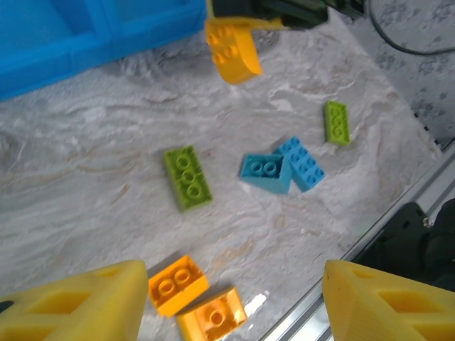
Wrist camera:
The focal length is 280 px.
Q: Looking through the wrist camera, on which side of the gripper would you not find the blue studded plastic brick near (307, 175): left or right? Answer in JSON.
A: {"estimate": "left"}
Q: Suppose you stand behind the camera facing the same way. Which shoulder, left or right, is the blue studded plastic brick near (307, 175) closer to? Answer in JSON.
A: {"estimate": "right"}
